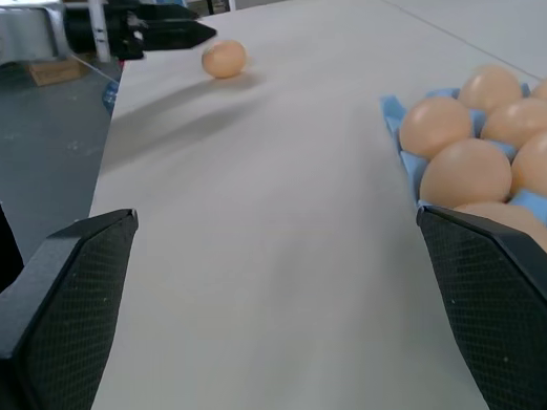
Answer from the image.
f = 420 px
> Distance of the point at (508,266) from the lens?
70 mm
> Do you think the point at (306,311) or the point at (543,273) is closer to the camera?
the point at (543,273)
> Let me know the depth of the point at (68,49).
362 mm
